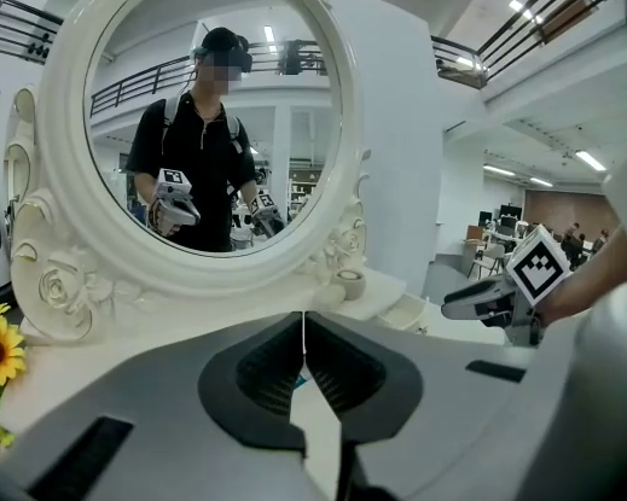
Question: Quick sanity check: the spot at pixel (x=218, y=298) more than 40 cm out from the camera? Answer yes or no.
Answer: No

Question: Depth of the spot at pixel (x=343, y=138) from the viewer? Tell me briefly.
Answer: The camera is 35.4 cm from the spot at pixel (x=343, y=138).

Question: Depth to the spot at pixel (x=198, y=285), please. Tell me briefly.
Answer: The camera is 21.9 cm from the spot at pixel (x=198, y=285).

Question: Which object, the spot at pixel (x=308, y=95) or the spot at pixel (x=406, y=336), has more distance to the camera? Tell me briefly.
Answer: The spot at pixel (x=308, y=95) is more distant.

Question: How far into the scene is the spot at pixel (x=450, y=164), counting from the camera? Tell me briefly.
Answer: The camera is 304.7 cm from the spot at pixel (x=450, y=164).

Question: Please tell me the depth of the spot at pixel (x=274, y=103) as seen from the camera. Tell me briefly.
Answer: About 214.1 cm.

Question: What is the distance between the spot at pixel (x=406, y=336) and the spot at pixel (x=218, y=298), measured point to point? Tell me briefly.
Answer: Estimated: 25.0 cm.

